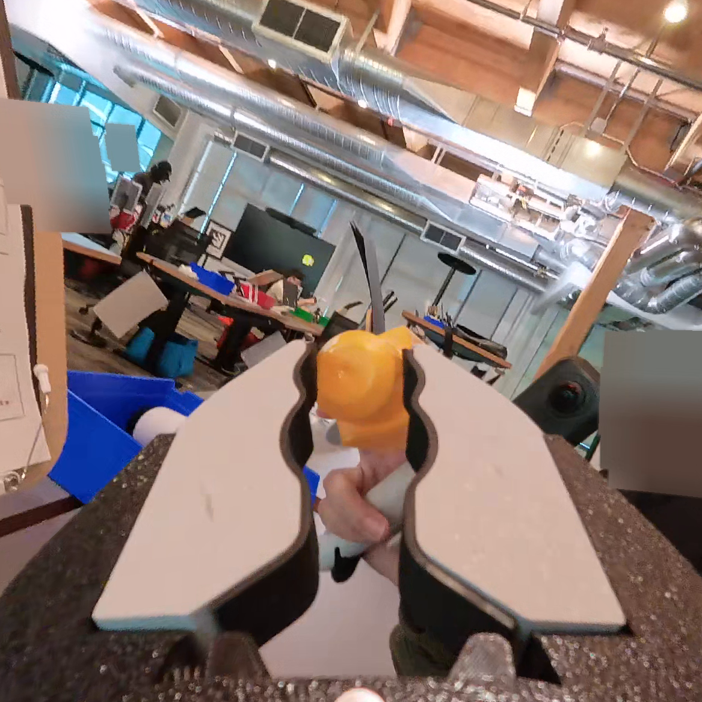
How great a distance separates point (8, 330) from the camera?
35.6 centimetres

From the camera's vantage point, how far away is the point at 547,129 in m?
3.611

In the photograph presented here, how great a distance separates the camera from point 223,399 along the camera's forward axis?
0.102 m

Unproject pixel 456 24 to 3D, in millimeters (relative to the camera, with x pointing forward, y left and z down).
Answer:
(4108, -852, -2572)

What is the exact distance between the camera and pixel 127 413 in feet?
2.202

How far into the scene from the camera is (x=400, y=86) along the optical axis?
3753 millimetres

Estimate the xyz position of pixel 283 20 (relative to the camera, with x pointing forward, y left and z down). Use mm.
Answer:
(3824, 496, -2406)

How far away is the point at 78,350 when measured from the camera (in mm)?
3229

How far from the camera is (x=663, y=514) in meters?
0.739

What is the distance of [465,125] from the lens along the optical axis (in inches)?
146.31

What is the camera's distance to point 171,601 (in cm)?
6.2
